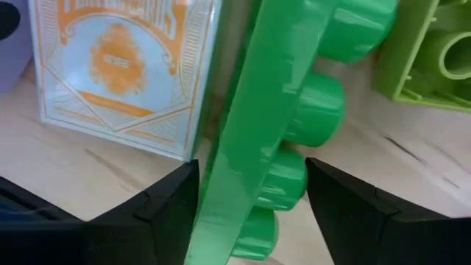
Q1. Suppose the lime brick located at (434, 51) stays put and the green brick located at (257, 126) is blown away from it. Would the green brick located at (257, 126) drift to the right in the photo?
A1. No

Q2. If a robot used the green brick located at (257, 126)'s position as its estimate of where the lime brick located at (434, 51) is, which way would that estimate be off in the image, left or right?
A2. Left

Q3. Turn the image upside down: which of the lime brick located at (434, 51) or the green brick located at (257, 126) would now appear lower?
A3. The lime brick

